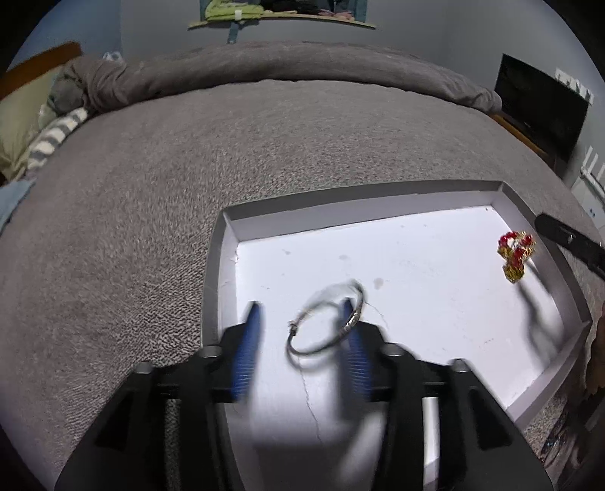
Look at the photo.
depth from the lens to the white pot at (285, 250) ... not in view
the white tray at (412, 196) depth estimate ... 7 inches
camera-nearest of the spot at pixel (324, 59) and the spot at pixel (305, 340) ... the spot at pixel (305, 340)
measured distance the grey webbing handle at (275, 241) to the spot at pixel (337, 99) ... not found
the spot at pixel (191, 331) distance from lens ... 5 inches
